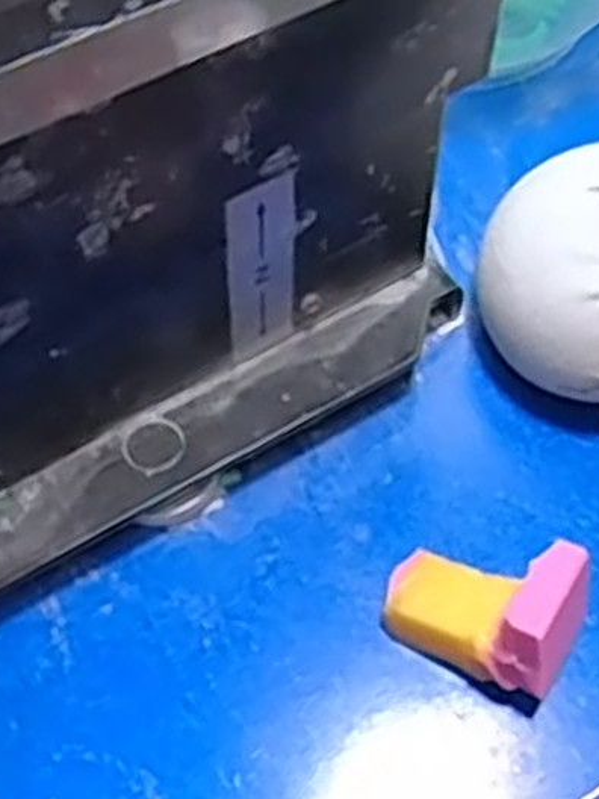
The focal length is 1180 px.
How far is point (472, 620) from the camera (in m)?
0.22
